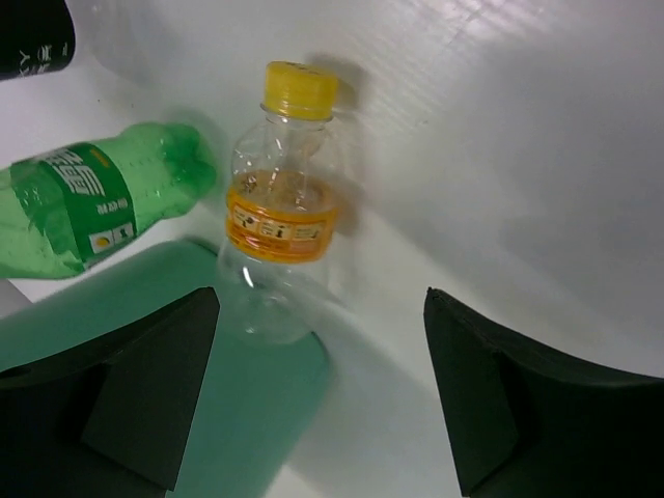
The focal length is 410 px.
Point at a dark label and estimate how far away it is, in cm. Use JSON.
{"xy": [37, 46], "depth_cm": 21.5}
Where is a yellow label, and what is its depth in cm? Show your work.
Location: (268, 233)
Edges: (227, 218), (329, 241)
Span in pixels = √((329 − 227)² + (241 − 218)²) = 105 px
Actual span ≈ 5.3 cm
Distance = focal length × actual span ÷ span in pixels = 410 × 5.3 ÷ 105 = 20.7 cm
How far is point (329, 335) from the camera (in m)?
0.29
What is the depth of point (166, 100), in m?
0.26
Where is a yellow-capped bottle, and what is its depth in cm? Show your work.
Location: (282, 204)
Edges: (226, 196), (337, 210)
Span in pixels = √((337 − 226)² + (210 − 196)²) = 112 px
Actual span ≈ 5.6 cm
Distance = focal length × actual span ÷ span in pixels = 410 × 5.6 ÷ 112 = 20.5 cm
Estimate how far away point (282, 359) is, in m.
0.26
